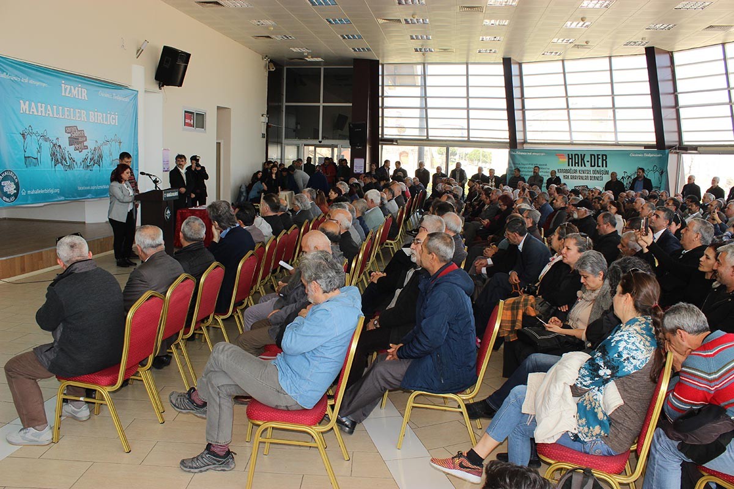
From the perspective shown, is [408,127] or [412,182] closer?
[412,182]

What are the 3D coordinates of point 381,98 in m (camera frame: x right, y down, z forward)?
(0.50, -4.91, 19.17)

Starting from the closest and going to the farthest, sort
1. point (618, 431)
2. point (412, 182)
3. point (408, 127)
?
point (618, 431) → point (412, 182) → point (408, 127)

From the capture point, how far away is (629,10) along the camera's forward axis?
11.4 metres

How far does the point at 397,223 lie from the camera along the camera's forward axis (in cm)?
941

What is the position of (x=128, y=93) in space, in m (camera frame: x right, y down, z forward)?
(-4.27, -2.71, 10.20)

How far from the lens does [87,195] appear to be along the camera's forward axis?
365 inches

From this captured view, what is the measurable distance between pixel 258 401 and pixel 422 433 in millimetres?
1204

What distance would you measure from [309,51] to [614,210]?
431 inches

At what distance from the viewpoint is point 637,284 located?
2.65m

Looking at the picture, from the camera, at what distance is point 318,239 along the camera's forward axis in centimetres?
402

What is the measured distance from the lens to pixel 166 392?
391 centimetres

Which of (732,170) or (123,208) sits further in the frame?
(732,170)

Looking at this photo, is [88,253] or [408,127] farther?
[408,127]

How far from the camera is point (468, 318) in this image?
10.3ft

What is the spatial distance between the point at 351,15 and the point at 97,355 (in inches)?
422

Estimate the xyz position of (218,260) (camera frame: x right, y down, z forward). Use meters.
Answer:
(-1.27, 0.13, 4.88)

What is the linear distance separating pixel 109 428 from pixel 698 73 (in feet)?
54.7

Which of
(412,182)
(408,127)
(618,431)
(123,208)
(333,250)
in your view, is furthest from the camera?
(408,127)

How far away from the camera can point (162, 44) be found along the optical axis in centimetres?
1154

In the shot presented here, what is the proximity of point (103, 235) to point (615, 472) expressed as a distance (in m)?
8.50

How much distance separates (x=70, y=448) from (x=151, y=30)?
32.7 ft

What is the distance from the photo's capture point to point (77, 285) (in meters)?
2.93
